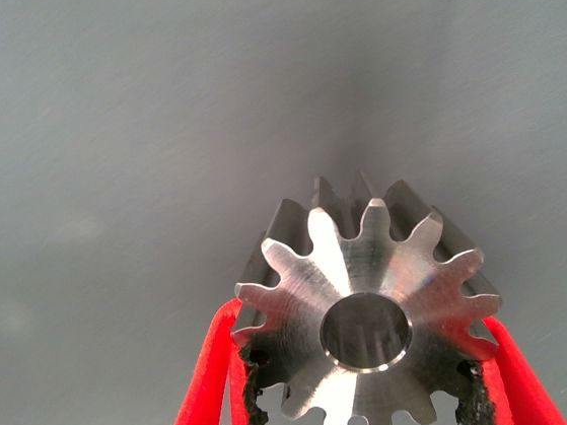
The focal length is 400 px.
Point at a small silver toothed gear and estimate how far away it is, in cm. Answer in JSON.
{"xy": [366, 332], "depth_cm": 7.6}
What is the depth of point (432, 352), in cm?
7.3
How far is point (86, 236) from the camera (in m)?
0.165
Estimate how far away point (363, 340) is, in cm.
7.6
